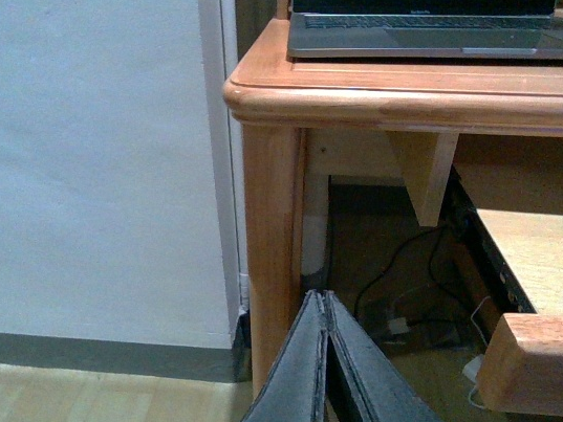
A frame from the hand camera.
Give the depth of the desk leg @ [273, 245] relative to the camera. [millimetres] 341 millimeters
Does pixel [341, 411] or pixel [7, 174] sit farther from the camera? Pixel [7, 174]
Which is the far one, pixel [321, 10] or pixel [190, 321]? Pixel [190, 321]
